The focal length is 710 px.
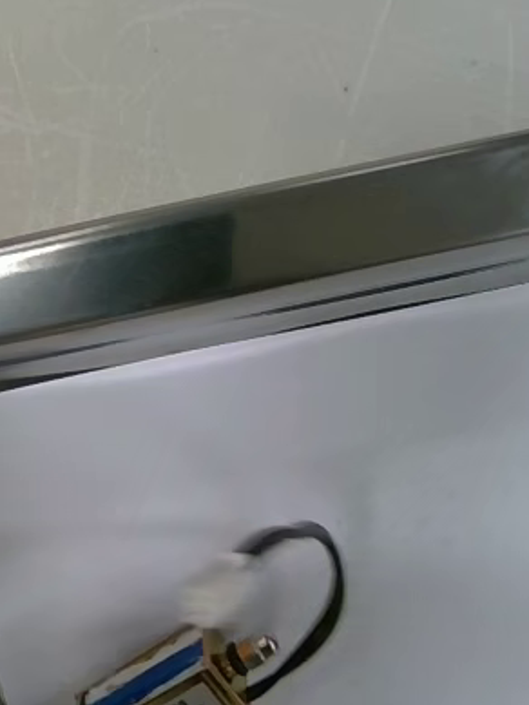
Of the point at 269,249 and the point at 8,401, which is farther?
the point at 8,401

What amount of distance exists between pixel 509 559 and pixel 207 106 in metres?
0.097

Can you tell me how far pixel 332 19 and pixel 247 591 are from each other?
98 millimetres

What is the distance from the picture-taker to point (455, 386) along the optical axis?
12.9cm

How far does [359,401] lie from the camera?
0.414ft

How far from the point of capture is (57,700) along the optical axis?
0.125 metres

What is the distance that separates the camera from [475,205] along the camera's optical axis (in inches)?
3.69

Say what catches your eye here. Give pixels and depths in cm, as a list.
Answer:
- metal tray [221, 240]: 8.9 cm

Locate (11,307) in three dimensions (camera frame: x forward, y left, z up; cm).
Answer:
(8.5, 3.1, 0.6)

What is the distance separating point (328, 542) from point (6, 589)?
5.9cm

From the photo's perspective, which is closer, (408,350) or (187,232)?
(187,232)

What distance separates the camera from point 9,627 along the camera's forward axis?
0.121 metres

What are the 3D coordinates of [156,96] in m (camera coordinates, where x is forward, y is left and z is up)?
(0.115, 0.017, 0.040)

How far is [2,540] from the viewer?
0.119 m

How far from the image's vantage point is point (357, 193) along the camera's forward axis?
0.298ft

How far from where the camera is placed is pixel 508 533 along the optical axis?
0.442 feet

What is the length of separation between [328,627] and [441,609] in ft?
0.071
